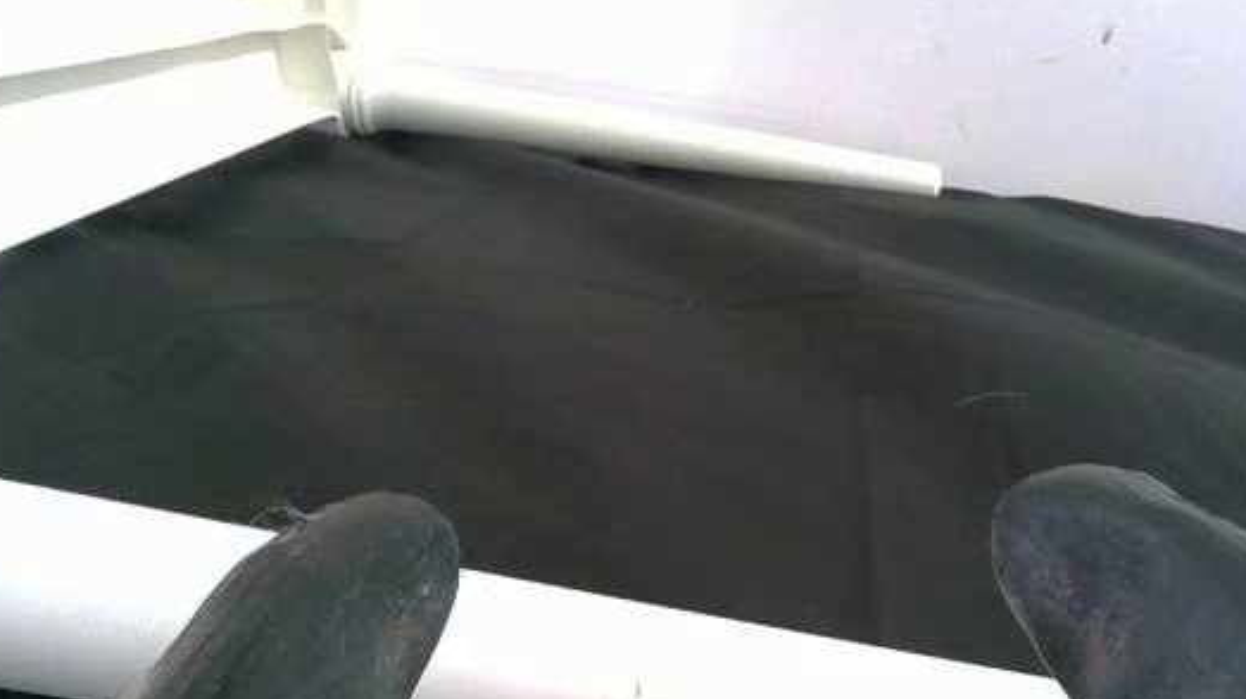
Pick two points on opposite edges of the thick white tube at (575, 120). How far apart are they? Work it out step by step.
True size ≈ 35.1 cm
Endpoints: (346, 94), (899, 157)
Apparent size = √((899 - 346)² + (157 - 94)²) = 557 px
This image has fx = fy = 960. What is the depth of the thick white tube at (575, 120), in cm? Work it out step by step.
Depth = focal length × true size / apparent size = 960 × 35.1 / 557 = 60.5 cm
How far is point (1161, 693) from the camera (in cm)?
7.3
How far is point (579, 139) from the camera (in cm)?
58.5
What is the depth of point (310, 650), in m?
0.070
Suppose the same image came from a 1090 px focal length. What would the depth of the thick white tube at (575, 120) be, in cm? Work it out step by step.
Depth = focal length × true size / apparent size = 1090 × 35.1 / 557 = 68.7 cm
